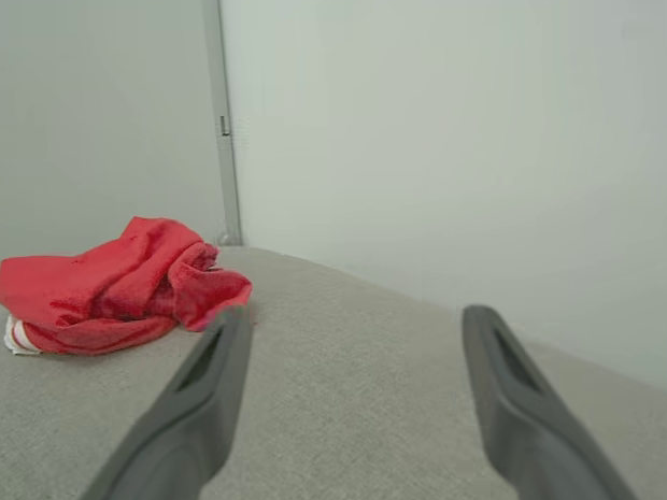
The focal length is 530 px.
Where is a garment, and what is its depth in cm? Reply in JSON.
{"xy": [116, 287], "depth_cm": 40.8}
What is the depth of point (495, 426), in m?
0.083
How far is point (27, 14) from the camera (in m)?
0.684
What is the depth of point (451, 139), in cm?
65.4
